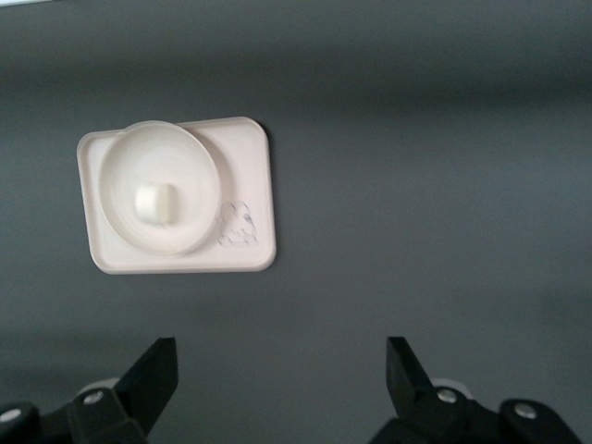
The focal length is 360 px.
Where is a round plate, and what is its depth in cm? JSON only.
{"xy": [151, 153], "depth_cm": 54.6}
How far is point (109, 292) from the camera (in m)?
0.588
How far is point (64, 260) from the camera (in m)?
0.594
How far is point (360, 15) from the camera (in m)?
0.478
